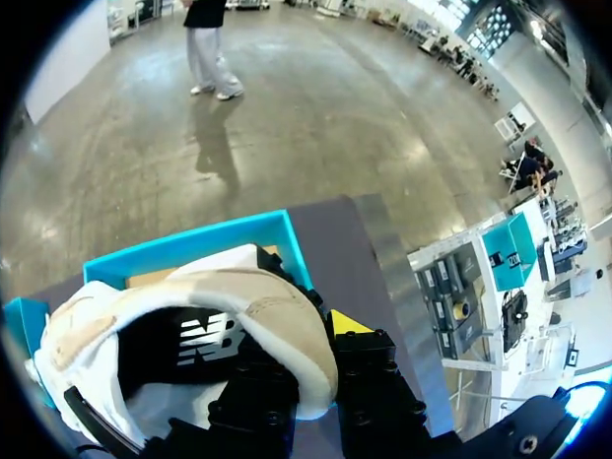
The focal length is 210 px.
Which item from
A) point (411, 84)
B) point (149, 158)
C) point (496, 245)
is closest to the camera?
point (496, 245)

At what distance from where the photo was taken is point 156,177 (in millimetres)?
1186

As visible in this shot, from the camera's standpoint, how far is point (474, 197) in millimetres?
2010

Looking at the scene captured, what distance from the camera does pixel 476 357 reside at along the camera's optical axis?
724mm

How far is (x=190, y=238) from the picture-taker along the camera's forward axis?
264mm

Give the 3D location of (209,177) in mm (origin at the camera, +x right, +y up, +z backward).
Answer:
(-665, 356, -1286)

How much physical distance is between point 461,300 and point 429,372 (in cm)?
78.1

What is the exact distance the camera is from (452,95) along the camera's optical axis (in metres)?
3.24

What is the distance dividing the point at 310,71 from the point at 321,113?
93.8 cm

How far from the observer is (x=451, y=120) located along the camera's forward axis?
2634 millimetres

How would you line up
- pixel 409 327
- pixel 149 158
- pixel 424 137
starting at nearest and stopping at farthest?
pixel 409 327 → pixel 149 158 → pixel 424 137

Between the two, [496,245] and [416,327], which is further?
[496,245]

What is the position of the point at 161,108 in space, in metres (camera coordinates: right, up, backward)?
(-1.449, 1.193, -1.414)

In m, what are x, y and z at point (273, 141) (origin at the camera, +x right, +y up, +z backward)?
(-0.261, 0.692, -1.515)

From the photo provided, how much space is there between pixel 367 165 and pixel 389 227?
130.6 cm

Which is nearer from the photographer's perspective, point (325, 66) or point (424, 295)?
point (424, 295)

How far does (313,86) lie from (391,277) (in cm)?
228.1

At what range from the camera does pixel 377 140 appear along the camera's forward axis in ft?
6.00

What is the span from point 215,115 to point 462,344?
8.242 feet

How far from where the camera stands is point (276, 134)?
5.077ft

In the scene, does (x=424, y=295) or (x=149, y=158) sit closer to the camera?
(x=424, y=295)

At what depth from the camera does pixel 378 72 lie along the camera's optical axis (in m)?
2.58

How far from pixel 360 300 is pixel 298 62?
9.616 feet
